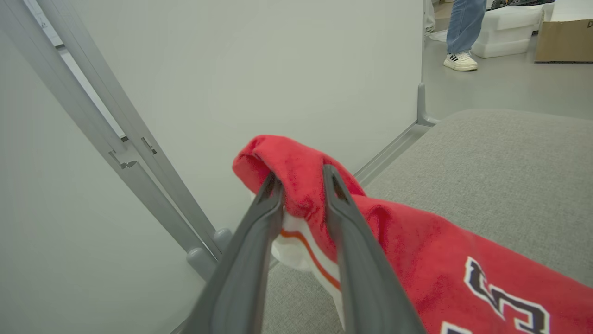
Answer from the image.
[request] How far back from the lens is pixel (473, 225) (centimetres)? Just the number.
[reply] 24.5
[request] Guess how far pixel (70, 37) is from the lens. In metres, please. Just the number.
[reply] 0.301
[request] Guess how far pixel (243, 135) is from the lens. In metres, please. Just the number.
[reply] 0.507
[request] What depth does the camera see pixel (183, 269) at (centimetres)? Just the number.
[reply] 50.1
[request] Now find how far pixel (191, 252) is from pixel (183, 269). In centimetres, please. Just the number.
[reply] 4.8
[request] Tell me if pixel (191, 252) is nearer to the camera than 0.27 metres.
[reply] nope
